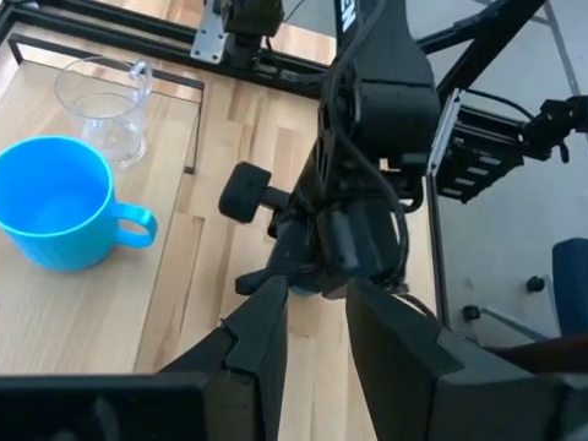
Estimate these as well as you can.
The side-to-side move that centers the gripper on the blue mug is 21.2 cm to the left.
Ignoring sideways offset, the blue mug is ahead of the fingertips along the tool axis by 23.2 cm.
